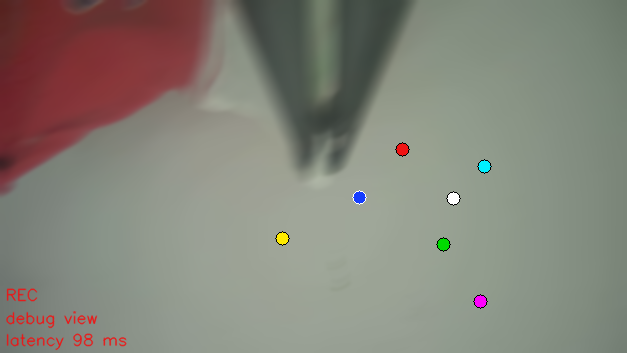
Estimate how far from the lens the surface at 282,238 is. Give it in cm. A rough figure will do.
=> 32
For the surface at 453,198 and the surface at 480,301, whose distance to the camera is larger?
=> surface at 480,301
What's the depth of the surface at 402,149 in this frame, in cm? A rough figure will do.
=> 30
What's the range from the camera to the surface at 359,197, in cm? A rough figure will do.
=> 31
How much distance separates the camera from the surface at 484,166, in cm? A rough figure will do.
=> 29
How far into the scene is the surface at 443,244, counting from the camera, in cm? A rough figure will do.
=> 29
